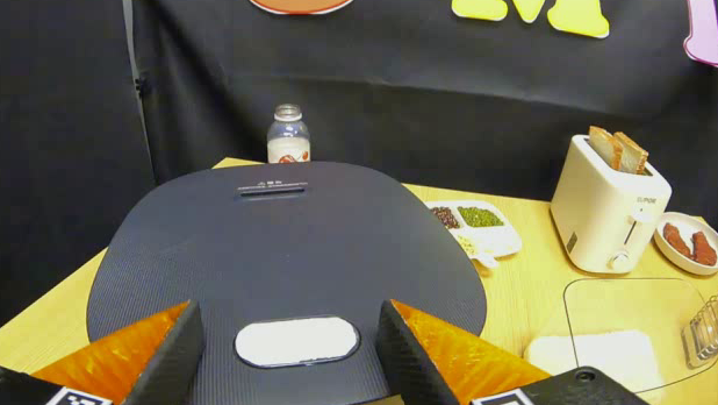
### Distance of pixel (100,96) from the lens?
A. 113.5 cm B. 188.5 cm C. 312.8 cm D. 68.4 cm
D

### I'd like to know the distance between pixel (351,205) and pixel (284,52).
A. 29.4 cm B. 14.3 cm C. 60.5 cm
C

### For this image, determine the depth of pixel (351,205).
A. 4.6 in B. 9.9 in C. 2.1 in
B

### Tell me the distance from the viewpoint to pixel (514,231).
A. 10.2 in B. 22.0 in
B

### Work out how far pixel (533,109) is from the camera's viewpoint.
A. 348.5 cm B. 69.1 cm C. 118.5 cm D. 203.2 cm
B

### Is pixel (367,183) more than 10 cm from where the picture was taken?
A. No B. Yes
B

